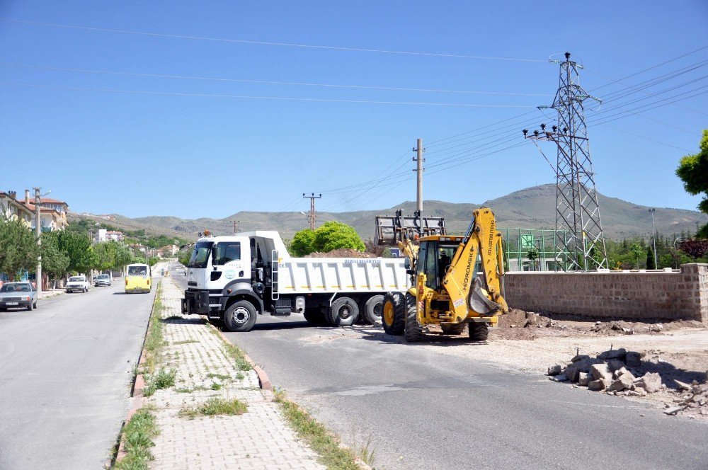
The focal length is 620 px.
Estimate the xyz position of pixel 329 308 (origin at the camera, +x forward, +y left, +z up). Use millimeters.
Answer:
(21438, 844, -2531)

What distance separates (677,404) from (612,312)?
1277 centimetres

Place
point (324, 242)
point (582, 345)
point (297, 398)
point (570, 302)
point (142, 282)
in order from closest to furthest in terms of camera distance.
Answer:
point (297, 398) < point (582, 345) < point (570, 302) < point (142, 282) < point (324, 242)

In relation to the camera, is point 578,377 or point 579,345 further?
point 579,345

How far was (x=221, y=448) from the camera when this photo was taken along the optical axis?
6449 mm

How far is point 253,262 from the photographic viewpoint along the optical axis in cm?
2080

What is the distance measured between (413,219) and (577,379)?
1683 cm

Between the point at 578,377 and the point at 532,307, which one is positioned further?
the point at 532,307

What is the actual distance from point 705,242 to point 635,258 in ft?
30.1

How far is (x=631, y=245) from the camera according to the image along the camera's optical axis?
67625 mm

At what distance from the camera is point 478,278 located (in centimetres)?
1589

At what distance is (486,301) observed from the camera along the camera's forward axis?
15547 millimetres

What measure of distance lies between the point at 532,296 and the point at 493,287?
10103mm

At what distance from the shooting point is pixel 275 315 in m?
20.7

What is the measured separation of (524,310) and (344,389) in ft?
55.9

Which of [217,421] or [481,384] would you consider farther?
[481,384]

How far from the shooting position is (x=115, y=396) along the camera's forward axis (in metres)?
9.86

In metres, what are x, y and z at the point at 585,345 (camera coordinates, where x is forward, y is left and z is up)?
(15.34, -5.73, -2.72)

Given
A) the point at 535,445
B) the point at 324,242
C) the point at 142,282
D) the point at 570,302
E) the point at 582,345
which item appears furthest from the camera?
the point at 324,242

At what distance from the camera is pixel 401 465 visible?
6270mm

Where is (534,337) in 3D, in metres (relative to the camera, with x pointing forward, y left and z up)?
(17.09, -4.98, -2.82)

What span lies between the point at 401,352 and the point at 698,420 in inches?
292

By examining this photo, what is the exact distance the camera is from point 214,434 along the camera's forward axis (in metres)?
7.02
